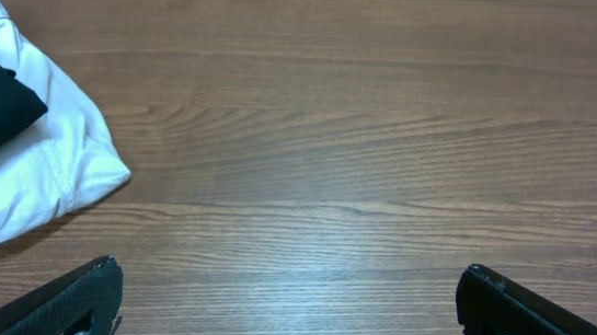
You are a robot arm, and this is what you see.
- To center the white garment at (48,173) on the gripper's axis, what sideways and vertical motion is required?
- Move 213 millimeters left and 81 millimeters down.
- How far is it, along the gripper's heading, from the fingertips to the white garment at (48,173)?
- 197 millimeters.
